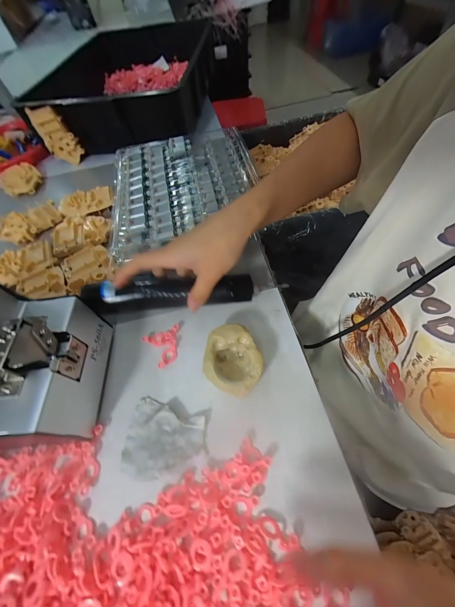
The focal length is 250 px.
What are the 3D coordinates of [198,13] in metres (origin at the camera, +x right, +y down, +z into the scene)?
(-0.155, -1.559, 1.325)

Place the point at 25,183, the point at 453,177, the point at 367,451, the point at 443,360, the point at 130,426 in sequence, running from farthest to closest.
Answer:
the point at 25,183 → the point at 367,451 → the point at 130,426 → the point at 443,360 → the point at 453,177

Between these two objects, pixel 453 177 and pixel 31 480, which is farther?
pixel 31 480

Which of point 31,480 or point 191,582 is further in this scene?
point 31,480

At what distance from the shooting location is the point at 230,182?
36.5 cm

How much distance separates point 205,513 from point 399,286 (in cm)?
25.8

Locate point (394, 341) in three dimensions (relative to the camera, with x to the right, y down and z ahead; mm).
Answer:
(161, 36, 239)

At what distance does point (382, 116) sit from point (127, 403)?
37.8cm

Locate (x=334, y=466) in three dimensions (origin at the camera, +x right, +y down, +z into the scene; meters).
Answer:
(0.093, 0.141, 0.214)

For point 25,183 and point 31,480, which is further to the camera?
point 25,183

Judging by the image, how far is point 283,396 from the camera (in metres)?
0.255

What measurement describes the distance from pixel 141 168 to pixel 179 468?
16.08 inches

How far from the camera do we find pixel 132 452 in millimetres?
236

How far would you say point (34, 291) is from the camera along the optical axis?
0.332 metres

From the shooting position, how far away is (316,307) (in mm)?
343

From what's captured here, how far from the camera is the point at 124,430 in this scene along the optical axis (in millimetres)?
247

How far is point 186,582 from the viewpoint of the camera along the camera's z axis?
0.180 metres

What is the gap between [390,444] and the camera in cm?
28.8

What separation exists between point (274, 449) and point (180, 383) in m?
0.114

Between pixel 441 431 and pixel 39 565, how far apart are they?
339 mm

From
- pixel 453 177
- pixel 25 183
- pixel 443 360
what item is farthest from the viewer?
pixel 25 183

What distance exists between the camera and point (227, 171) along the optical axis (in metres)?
0.380

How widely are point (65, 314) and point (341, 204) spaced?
1.081 feet
